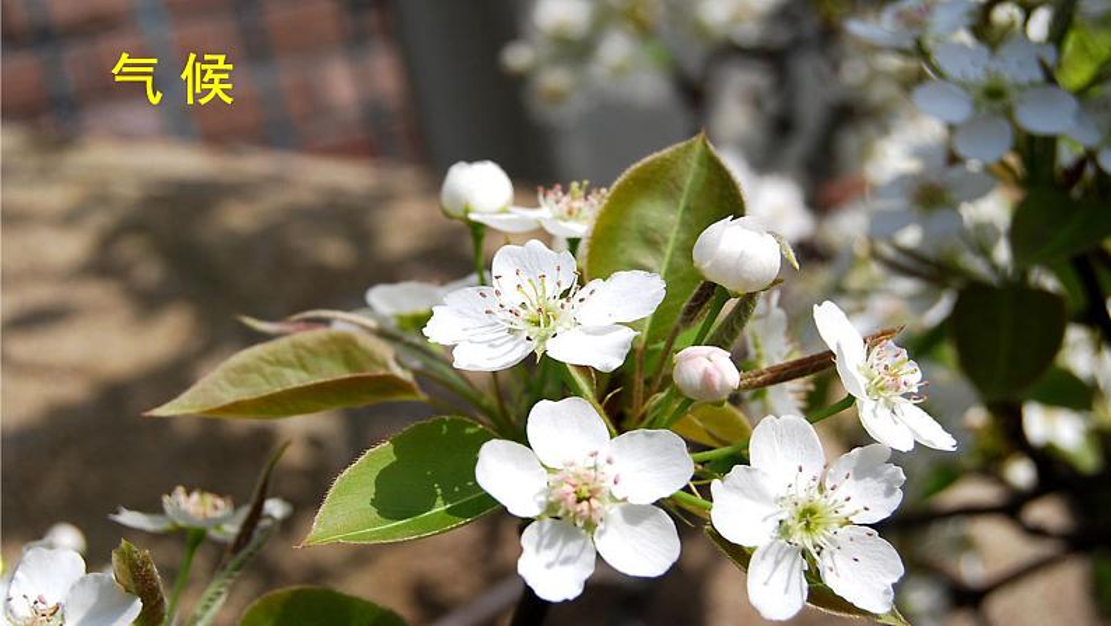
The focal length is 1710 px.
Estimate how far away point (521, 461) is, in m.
0.225
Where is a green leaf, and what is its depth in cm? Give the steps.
Pixel: (298, 377)
Edges: (147, 413), (407, 371)
Size in the image = √((407 - 147)² + (413 - 371)²) = 263 px
Physical size ≈ 4.0 cm
Distance = focal length × physical size / size in the image = 1710 × 4.0 / 263 = 26.0 cm
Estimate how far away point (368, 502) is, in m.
0.229
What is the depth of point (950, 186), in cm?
32.9
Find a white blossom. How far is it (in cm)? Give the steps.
Pixel: (542, 313)
Edges: (424, 327), (662, 298)
Size in the image = √((662 - 424)² + (327 - 298)²) = 240 px
Physical size ≈ 3.3 cm
Distance = focal length × physical size / size in the image = 1710 × 3.3 / 240 = 23.5 cm
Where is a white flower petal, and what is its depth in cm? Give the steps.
Pixel: (620, 298)
Edges: (575, 311), (663, 286)
Size in the image = √((663 - 575)² + (311 - 286)²) = 91 px
Physical size ≈ 1.3 cm
Distance = focal length × physical size / size in the image = 1710 × 1.3 / 91 = 24.4 cm
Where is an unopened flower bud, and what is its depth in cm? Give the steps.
Pixel: (738, 255)
Edges: (694, 242), (778, 266)
Size in the image = √((778 - 694)² + (266 - 242)²) = 87 px
Physical size ≈ 1.2 cm
Distance = focal length × physical size / size in the image = 1710 × 1.2 / 87 = 23.6 cm
